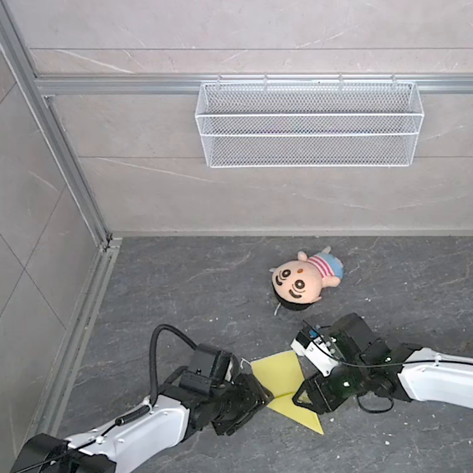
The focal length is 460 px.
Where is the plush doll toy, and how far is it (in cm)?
(299, 283), 102.2 cm
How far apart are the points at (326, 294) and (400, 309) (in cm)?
17.6
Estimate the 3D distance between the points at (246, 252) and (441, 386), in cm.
70.3
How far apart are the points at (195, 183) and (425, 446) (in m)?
0.795
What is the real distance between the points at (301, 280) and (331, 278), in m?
0.080
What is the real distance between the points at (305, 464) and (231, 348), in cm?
29.3
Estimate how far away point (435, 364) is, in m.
0.626
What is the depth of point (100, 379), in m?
0.971
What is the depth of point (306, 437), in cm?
88.9
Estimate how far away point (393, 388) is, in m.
0.680
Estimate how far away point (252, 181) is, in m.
1.146
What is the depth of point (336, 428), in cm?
90.1
